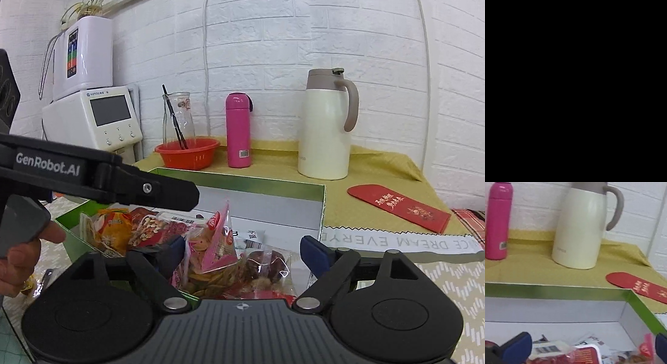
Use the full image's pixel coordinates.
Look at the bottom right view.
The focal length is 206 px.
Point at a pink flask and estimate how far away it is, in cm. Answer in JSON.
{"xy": [498, 220], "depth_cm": 44.6}
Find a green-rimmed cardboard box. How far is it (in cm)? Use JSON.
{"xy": [542, 289], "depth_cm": 28.6}
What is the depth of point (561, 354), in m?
0.200
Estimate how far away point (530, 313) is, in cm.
29.5
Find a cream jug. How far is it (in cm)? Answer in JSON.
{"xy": [584, 223], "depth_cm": 50.9}
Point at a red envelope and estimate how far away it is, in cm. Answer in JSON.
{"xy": [647, 290], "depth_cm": 52.7}
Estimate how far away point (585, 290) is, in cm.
31.1
